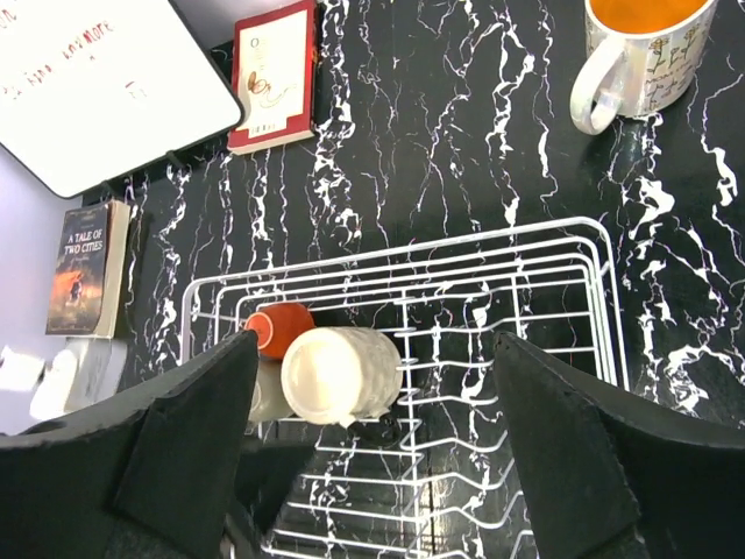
What's the camera's distance to the orange cup at (277, 323)?
[A] 464 mm [B] 839 mm

A

What direction, left or right, puts the gripper in line with the orange cup at (277, 323)?
[A] left [B] right

A

Would the cream mug at (634, 75) remain out ahead of the end effector after it moves 100 mm forward?
[A] No [B] Yes

B

Would you need to slide right to line up with the cream mug at (634, 75)?
[A] No [B] Yes

B

